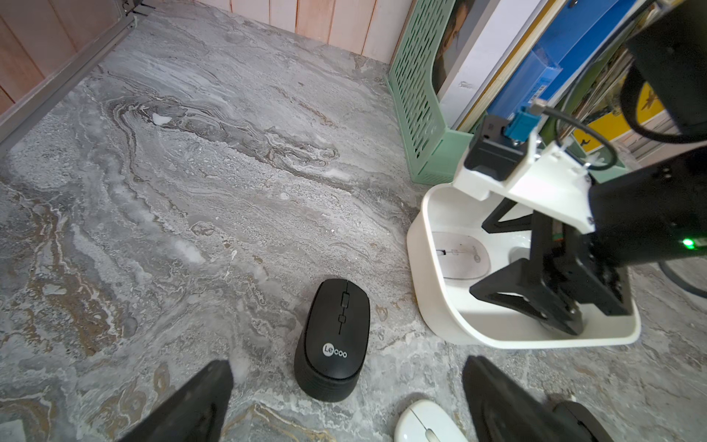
From where the picture was taken, the spot at pixel (465, 358) is about 10.0 inches away.
The picture puts the spot at pixel (398, 201) at a depth of 13.2 inches.
Relative to the camera, the spot at pixel (316, 416) sits at a depth of 7.9 inches.
Measured from the camera, the spot at pixel (480, 357) is 3.5 inches away.
The direct distance between the spot at pixel (465, 358) and the spot at pixel (379, 378) works out to 3.8 inches.
The actual distance between the spot at pixel (398, 201) and the spot at pixel (480, 357) is close to 10.2 inches.
Of the spot at pixel (411, 272) and the spot at pixel (379, 378), the one sitting further away is the spot at pixel (411, 272).
Relative to the camera, the spot at pixel (239, 270) sits at a depth of 9.4 inches.
